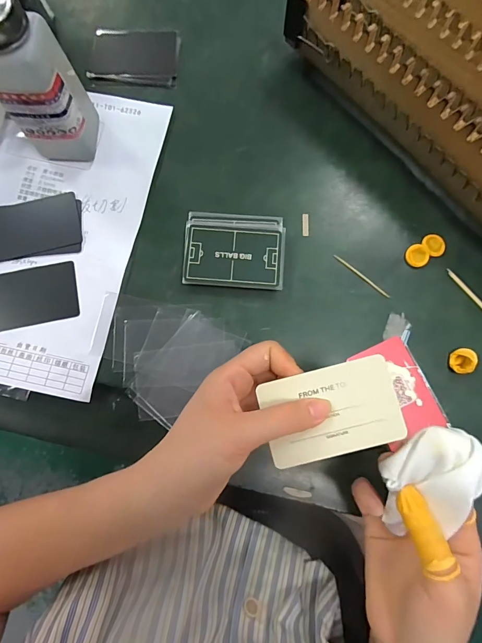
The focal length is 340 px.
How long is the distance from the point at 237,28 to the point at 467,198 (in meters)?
0.293

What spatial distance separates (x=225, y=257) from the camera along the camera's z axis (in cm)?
30.8

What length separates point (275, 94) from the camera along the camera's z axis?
1.152ft

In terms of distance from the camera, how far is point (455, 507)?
0.209 meters

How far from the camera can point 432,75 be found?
0.309 meters

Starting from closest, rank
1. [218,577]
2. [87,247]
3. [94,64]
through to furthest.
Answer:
1. [218,577]
2. [87,247]
3. [94,64]

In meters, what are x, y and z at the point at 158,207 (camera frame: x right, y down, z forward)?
(-0.078, -0.108, 0.327)

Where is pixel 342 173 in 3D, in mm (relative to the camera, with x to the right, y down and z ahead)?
(100, -145, 339)

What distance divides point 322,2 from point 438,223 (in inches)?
8.38

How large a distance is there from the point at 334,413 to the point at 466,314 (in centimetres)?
18.4

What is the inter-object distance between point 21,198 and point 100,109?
120 mm

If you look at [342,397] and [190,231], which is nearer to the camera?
[342,397]

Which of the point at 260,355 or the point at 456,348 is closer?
the point at 260,355

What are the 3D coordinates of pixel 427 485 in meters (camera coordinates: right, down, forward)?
(0.119, 0.104, 0.219)

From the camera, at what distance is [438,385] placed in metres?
0.297

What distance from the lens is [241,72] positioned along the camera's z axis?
0.356 metres

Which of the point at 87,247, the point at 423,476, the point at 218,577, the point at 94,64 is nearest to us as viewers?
the point at 423,476

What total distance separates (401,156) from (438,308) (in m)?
0.150

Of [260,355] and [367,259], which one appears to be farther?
[367,259]

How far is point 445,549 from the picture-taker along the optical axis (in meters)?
0.208

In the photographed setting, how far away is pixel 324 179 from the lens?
33.9 cm

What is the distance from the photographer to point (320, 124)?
1.139 ft

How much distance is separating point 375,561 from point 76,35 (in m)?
0.561
